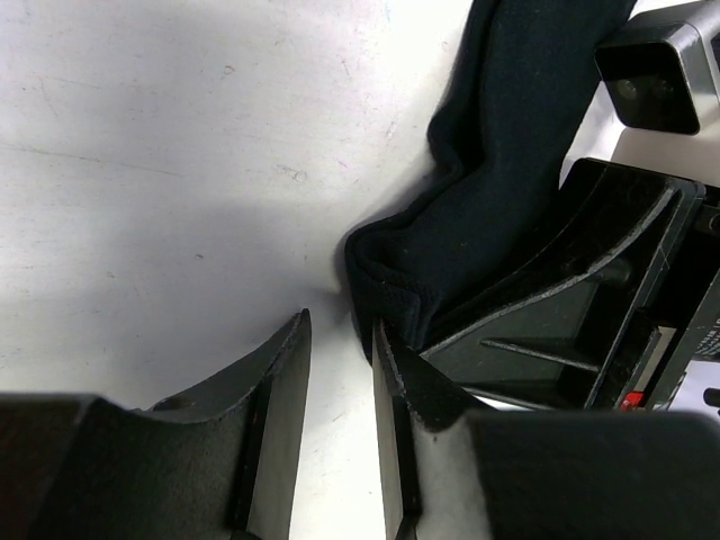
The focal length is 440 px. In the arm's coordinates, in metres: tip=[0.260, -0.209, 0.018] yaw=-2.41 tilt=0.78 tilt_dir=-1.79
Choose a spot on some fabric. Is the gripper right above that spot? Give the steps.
Fabric: at (525, 79)
Going straight down, the gripper lands at: (322, 311)
Error right in the image ≈ 0.089 m
Error up in the image ≈ 0.075 m
Image right, in the arm's axes = (cos(yaw), sin(yaw)) = (cos(-2.41), sin(-2.41)) = (-0.744, -0.668)
Image up, in the arm's axes = (-sin(yaw), cos(yaw)) = (0.668, -0.744)
Move = error right · image right + error up · image up = 0.089 · (-0.744, -0.668) + 0.075 · (0.668, -0.744) = (-0.016, -0.115) m
Goal = tip + move = (0.260, -0.209) + (-0.016, -0.115) = (0.244, -0.324) m
Length of the move = √((-0.016)² + (-0.115)²) = 0.116 m
Lined up (within 0.02 m)? 0.116 ≥ 0.02, so no
